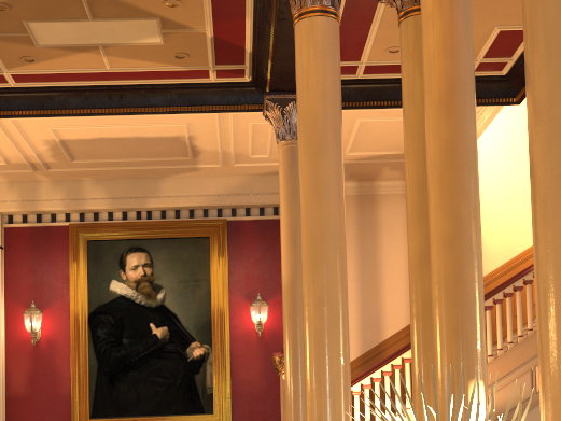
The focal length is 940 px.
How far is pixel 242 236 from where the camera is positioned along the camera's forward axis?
15396mm

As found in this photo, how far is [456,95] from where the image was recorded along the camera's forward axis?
654 cm

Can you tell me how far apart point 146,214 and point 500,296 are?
6.28m

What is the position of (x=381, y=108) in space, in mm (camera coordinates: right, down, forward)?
(1161, -1155, 11265)

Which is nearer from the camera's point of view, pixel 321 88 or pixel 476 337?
pixel 476 337

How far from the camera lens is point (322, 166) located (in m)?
7.25

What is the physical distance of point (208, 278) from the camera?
15.2m

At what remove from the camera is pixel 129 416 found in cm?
1461

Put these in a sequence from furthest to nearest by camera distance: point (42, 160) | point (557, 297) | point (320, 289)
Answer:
point (42, 160) → point (320, 289) → point (557, 297)

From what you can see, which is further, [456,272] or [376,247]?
[376,247]

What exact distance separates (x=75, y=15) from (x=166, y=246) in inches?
252

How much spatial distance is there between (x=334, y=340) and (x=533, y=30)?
17.9 feet

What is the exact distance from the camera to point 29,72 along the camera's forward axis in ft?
34.7

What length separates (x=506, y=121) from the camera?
642 inches

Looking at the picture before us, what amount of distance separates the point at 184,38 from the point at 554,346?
8806mm

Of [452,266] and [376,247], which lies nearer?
[452,266]

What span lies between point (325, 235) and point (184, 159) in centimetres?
746

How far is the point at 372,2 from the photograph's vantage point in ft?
30.7

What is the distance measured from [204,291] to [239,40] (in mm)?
5959

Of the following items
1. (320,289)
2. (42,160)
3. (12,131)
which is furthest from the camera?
(42,160)

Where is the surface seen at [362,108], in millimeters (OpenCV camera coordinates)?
(935, -1154, 11254)

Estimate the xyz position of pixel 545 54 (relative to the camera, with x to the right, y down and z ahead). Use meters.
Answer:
(0.42, -0.24, 1.57)

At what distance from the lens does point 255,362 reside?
48.9 ft
